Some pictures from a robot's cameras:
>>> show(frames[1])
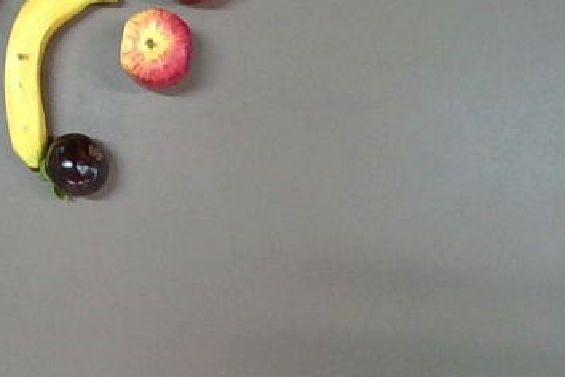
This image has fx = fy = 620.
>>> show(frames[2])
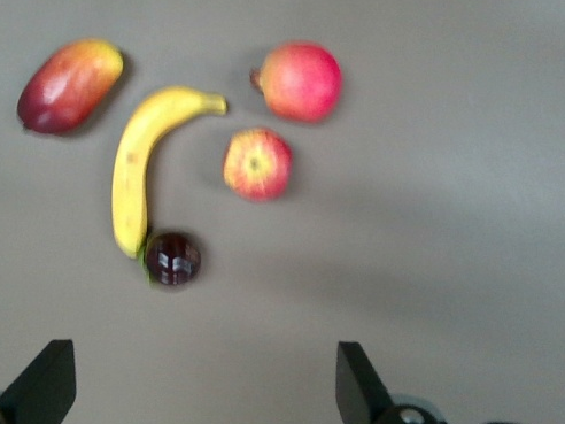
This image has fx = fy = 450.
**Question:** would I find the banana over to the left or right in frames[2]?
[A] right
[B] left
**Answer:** B

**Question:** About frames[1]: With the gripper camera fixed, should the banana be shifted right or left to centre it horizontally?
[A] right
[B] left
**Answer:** A

